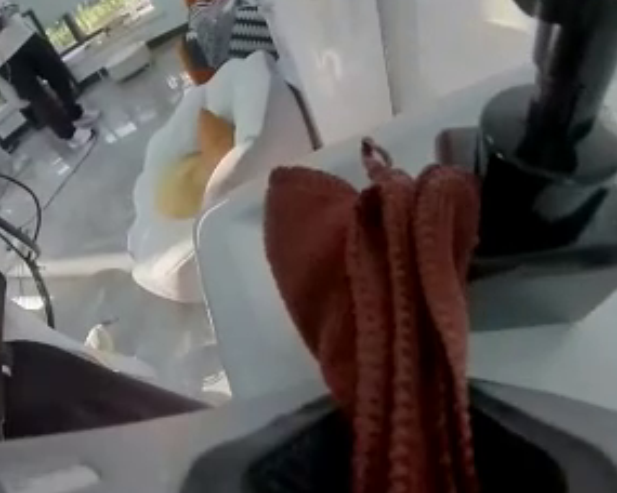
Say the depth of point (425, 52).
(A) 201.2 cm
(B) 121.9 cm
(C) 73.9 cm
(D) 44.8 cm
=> C
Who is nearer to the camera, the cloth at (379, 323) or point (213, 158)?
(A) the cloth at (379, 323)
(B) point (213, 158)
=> A
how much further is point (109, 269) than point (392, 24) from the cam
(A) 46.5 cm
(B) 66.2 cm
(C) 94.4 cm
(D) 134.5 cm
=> B
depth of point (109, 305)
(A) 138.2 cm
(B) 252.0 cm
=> A
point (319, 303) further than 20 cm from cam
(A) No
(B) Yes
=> A
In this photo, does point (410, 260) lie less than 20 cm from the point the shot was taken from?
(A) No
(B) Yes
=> B
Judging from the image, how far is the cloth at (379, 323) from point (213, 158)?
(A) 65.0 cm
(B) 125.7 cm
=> B
